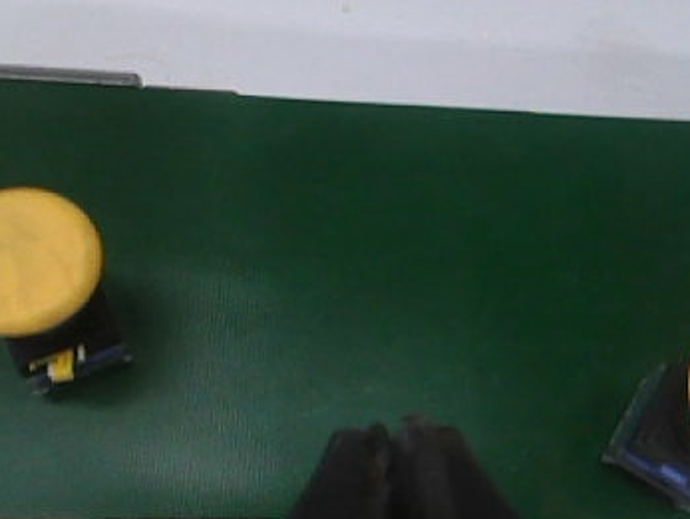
[request] Is the spot at pixel (x=609, y=492) or the spot at pixel (x=591, y=96) the nearer one?
[reply] The spot at pixel (x=609, y=492)
[request] What depth would a depth sensor at the camera report for the spot at pixel (x=14, y=464) (inches)?
[reply] 11.6 inches
[request] distance from camera to the spot at pixel (x=195, y=404) (inches)?
[reply] 12.0 inches
[request] In three-dimensional space, how far apart are the spot at pixel (x=195, y=404) and the spot at pixel (x=14, y=464) (inches)?
[reply] 2.2 inches
[request] what depth is the spot at pixel (x=484, y=446) at
I need it in inches.
[reply] 12.1 inches
[request] From where this photo was taken, how far away is the spot at pixel (x=502, y=120) (inches)?
[reply] 13.7 inches
[request] From the spot at pixel (x=484, y=446), how far is the spot at pixel (x=623, y=138) (inches)?
[reply] 4.9 inches
